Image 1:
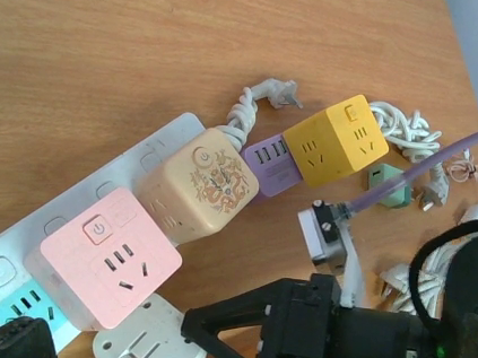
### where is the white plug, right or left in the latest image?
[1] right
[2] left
2

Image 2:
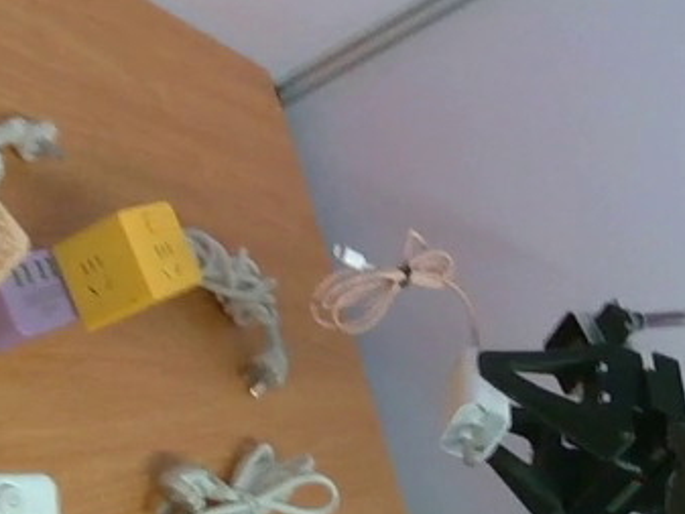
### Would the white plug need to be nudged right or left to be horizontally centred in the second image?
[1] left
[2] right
1

